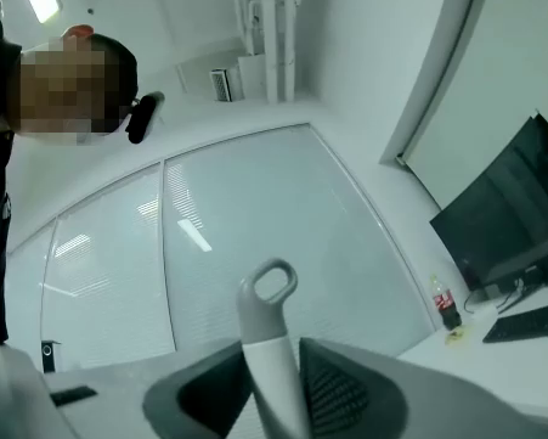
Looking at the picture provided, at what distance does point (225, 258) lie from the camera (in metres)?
0.842

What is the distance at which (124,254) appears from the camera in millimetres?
881

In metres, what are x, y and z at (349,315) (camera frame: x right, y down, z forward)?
(0.323, 0.403, 0.676)

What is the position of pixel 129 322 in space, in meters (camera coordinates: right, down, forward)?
(-0.723, 0.473, 0.683)

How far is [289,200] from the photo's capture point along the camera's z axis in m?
1.012

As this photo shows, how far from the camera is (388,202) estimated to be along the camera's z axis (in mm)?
955

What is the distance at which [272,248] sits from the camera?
2.821 feet

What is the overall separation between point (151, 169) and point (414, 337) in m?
1.903

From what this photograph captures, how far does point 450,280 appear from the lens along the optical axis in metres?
0.683

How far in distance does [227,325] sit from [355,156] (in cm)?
124.5

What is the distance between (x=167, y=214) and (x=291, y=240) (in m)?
0.727

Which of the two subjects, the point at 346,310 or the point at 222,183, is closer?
the point at 346,310

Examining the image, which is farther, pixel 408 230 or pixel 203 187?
pixel 203 187

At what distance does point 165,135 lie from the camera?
1.471 meters

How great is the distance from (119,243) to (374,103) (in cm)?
176.7

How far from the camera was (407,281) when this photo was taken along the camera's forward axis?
0.736m

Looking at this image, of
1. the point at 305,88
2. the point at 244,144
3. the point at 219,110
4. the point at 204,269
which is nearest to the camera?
the point at 204,269
